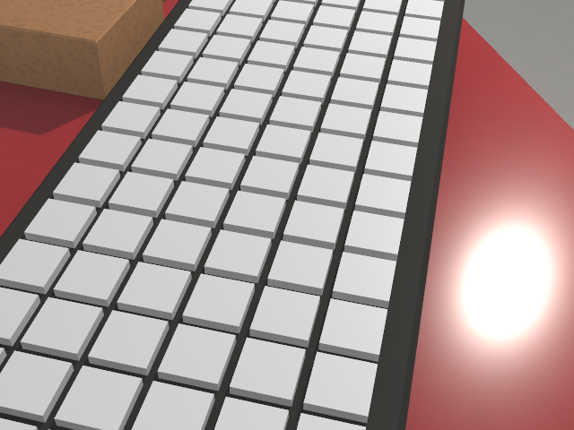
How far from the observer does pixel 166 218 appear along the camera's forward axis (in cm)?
23.7

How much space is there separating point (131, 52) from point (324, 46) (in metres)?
0.083

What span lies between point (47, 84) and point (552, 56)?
6.114ft

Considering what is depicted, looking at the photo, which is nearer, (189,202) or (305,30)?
(189,202)

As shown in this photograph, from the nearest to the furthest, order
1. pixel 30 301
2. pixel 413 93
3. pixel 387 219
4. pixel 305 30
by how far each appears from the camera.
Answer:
pixel 30 301, pixel 387 219, pixel 413 93, pixel 305 30

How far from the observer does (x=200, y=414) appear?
182 mm

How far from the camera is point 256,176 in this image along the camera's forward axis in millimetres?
249

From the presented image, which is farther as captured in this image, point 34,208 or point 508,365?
point 34,208

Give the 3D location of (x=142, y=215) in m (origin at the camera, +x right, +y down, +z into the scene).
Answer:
(-0.045, 0.000, 0.234)

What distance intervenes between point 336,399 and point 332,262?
5.0 cm

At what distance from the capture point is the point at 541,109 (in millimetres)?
314

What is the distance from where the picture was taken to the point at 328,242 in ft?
0.745

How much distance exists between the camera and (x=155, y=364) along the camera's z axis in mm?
196

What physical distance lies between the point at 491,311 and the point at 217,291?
85mm

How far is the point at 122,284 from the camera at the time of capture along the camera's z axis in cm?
21.7

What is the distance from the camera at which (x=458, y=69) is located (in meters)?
0.336

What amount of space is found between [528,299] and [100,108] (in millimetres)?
166

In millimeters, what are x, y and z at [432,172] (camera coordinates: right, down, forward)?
(50, -15, 257)

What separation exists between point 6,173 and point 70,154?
33 millimetres

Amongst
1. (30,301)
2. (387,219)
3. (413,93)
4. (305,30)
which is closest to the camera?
(30,301)

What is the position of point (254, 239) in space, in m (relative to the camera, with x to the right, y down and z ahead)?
(-0.010, 0.007, 0.227)

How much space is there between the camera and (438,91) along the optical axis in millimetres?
294
